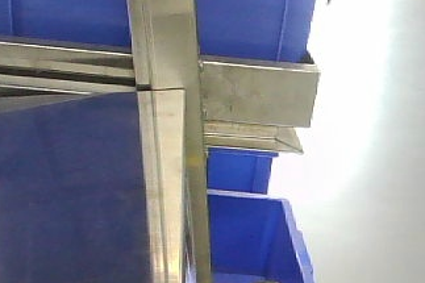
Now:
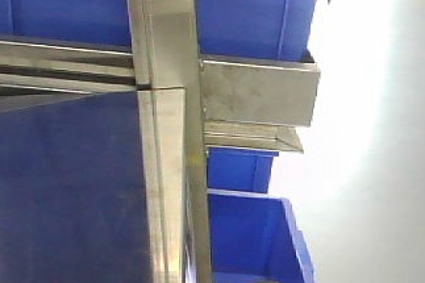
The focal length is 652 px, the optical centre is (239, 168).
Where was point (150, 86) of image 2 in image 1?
[150, 86]
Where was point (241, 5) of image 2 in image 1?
[241, 6]
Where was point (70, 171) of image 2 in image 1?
[70, 172]
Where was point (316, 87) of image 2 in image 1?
[316, 88]
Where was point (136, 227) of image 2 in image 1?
[136, 227]
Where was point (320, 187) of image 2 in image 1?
[319, 188]
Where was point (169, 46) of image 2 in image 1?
[168, 47]
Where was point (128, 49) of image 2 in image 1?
[128, 50]
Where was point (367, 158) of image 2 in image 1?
[367, 159]
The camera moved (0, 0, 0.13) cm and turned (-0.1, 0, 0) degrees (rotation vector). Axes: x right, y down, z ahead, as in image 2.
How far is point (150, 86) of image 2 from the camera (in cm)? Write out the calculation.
Match in image 1: (150, 86)
Lens distortion: small
Without the rotation = (150, 86) rotated by (0.1, 0, 0) degrees = (150, 85)
Shift in y = 85 - 86 = -1 px, too small to triangulate
Depth by eye ≈ 65.1 cm
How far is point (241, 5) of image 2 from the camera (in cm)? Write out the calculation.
Match in image 1: (241, 6)
Lens distortion: small
Without the rotation = (241, 6) rotated by (0.1, 0, 0) degrees = (241, 5)
Shift in x = 241 - 241 = 0 px, too small to triangulate
Depth by eye ≈ 72.0 cm
